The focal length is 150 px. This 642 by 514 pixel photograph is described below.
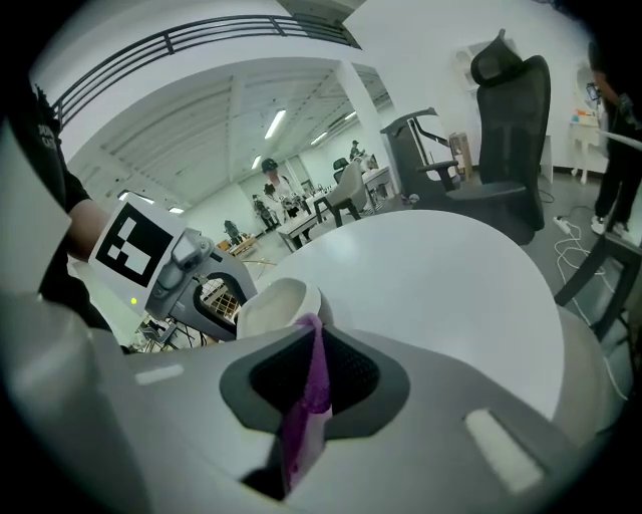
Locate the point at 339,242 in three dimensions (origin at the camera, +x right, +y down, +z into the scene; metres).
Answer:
(0.052, -0.027, 0.359)

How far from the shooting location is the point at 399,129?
4.383 feet

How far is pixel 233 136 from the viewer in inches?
107.78

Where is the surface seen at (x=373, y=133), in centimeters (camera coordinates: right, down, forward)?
(87.1, -188.5, 193.4)

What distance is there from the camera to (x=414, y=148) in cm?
137.8

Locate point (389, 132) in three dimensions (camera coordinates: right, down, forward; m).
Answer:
(0.862, -1.461, 1.440)

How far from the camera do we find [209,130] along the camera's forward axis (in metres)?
2.004

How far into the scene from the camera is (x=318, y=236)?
1086 millimetres

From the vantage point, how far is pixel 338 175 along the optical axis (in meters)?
2.991

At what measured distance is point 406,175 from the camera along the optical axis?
165.7cm

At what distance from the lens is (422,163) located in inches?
56.29

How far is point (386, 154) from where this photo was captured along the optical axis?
2022mm
